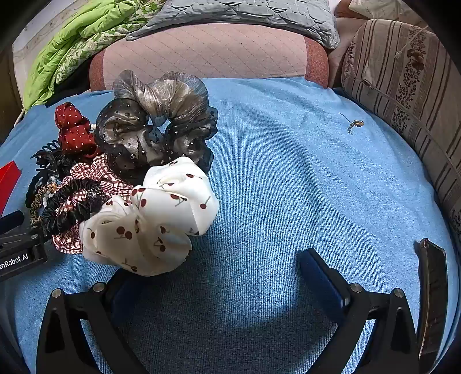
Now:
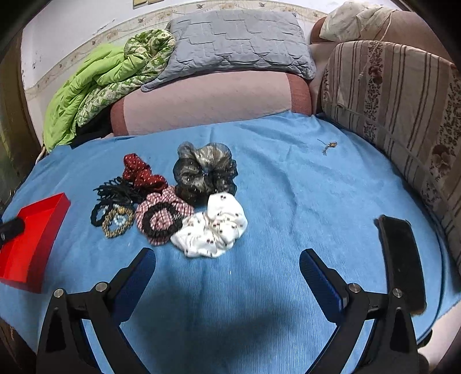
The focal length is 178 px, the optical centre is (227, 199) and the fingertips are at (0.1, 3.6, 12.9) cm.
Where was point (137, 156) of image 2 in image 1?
[71, 107]
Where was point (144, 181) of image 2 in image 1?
[69, 143]
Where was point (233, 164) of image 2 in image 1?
[210, 114]
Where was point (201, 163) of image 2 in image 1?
[144, 105]
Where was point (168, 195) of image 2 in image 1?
[98, 167]
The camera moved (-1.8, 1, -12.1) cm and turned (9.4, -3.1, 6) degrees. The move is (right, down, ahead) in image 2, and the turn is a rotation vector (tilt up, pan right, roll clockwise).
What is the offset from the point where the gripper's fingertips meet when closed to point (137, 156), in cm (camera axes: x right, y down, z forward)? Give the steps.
Match in image 1: (71, 107)
Lens distortion: too large to triangulate
Depth ≈ 25.5 cm
Right of the camera ≈ -14.5 cm
Down from the camera ≈ -6.9 cm
From the fingertips = (right, down, depth) - fingertips = (-14.5, -6.9, 25.5) - (0.1, 3.6, 12.9) = (-14.6, -10.5, 12.6) cm
Between the fingers? no
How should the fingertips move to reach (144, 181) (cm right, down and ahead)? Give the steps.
Match in image 1: (69, 143)
Lens distortion: too large to triangulate
Depth ≈ 24.8 cm
Right of the camera ≈ -12.4 cm
Down from the camera ≈ -2.7 cm
From the fingertips = (right, down, depth) - fingertips = (-12.4, -2.7, 24.8) - (0.1, 3.6, 12.9) = (-12.5, -6.3, 11.9) cm
Between the fingers? no
